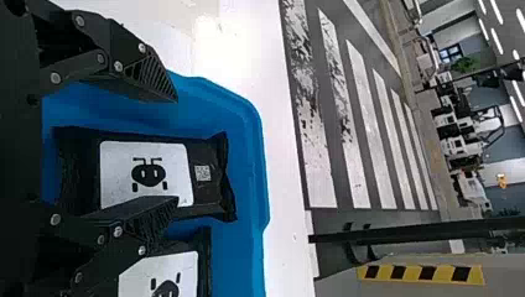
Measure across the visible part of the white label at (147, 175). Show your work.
Real span ≈ 6.4 cm
Endpoints: (100, 175), (188, 175)
Span in pixels = 188 − 100 = 88 px
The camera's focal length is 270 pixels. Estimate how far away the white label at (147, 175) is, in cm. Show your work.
Distance = focal length × real span / span in pixels = 270 × 6.4 / 88 = 19.6 cm
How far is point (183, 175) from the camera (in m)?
0.22
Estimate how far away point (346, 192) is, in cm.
233.3
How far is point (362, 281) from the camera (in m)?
2.05
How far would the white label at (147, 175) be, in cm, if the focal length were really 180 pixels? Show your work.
Distance = focal length × real span / span in pixels = 180 × 6.4 / 88 = 13.1 cm
